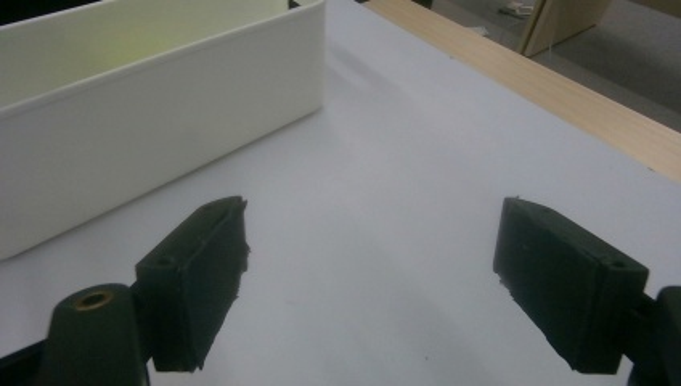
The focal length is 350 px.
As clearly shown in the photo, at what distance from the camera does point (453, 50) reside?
0.42 m

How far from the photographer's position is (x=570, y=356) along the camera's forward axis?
0.240ft

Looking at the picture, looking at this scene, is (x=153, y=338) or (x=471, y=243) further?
(x=471, y=243)

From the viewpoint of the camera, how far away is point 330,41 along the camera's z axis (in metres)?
0.39

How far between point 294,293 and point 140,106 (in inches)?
5.68

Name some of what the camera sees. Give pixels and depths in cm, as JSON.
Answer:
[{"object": "bin wall", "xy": [159, 121], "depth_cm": 22.1}]

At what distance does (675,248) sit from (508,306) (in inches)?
4.87

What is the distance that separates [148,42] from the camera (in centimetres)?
26.8

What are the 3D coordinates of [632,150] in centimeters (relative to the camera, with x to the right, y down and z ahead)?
(26.1, -3.8, 30.9)

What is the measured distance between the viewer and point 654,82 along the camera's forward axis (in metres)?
1.48

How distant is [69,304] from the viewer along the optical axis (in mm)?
59

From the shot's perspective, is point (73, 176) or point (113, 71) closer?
point (113, 71)

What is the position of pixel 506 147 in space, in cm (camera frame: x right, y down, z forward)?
(13.5, -3.7, 28.2)

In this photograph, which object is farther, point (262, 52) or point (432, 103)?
point (432, 103)

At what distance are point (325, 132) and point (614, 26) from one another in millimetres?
2165

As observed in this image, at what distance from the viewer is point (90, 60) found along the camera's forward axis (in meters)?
0.25

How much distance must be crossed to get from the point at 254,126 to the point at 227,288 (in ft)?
0.69

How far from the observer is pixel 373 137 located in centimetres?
29.1
